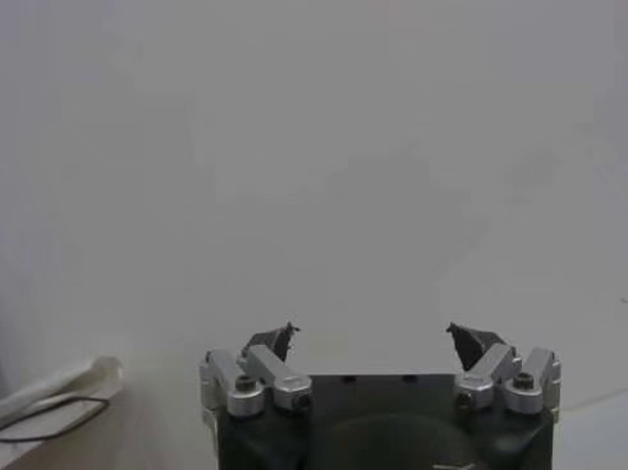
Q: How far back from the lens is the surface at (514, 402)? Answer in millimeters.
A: 148
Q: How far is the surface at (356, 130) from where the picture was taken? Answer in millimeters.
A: 607
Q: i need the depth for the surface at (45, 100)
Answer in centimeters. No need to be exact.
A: 64
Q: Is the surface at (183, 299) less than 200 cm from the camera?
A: yes
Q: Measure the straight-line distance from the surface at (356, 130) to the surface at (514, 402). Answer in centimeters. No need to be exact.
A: 51
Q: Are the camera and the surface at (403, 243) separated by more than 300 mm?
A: yes
